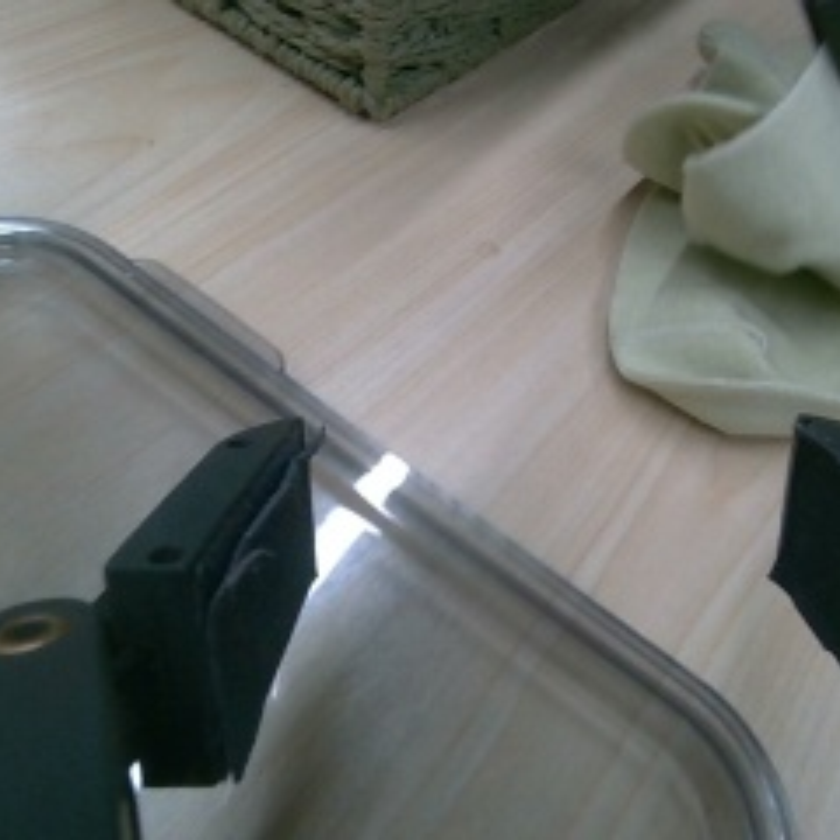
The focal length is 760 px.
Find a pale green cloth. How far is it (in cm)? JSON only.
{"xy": [803, 260], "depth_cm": 17.4}
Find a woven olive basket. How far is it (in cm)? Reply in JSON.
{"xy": [379, 50], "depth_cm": 19.1}
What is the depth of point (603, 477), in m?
0.160
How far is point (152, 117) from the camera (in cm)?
19.7
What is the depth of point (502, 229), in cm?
19.7
